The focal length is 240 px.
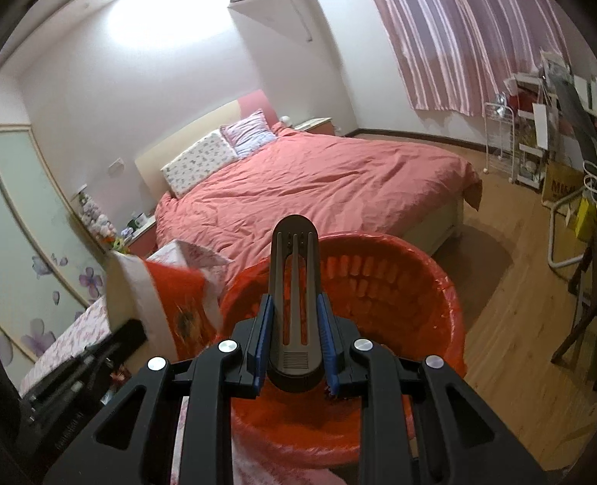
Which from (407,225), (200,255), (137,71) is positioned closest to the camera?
(200,255)

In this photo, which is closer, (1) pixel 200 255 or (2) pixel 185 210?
(1) pixel 200 255

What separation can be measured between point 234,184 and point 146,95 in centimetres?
144.6

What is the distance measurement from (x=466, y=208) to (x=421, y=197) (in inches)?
30.57

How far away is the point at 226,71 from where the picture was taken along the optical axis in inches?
73.93

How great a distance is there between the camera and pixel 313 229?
153 mm

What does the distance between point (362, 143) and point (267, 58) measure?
1.749m

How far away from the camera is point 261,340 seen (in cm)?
8.4

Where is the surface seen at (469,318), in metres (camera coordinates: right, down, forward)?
(0.704, 0.312, 0.754)

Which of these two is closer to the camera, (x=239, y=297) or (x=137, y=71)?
(x=239, y=297)

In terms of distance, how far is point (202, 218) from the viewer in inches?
50.51

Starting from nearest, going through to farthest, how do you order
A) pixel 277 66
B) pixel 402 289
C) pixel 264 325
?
pixel 264 325, pixel 402 289, pixel 277 66

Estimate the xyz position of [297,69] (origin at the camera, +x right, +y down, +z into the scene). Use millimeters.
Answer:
(-5, -1980, 2197)

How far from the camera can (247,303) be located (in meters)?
0.311

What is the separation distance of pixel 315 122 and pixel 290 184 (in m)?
1.494

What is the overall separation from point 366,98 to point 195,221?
2441mm

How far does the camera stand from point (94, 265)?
165.4 centimetres

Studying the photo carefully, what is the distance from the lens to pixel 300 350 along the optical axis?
10.3 centimetres

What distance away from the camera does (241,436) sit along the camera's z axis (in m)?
0.154

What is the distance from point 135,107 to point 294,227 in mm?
2482

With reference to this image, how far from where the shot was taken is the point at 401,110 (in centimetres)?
212.8

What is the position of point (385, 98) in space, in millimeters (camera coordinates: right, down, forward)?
(984, -1627, 2198)
